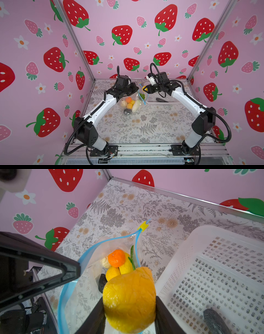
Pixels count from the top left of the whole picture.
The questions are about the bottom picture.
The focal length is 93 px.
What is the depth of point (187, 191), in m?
0.391
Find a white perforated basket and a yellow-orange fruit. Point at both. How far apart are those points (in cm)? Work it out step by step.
White perforated basket: at (192, 243), depth ≈ 23.9 cm
Yellow-orange fruit: at (128, 286), depth ≈ 8.2 cm
Offset across the image ≈ 16.9 cm
Depth offset = 23.9 − 8.2 = 15.7 cm
Total distance = √(offset across the image² + depth offset²) = √(16.9² + 15.7²) = 23.1 cm
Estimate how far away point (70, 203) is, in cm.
55.9
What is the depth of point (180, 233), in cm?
34.8
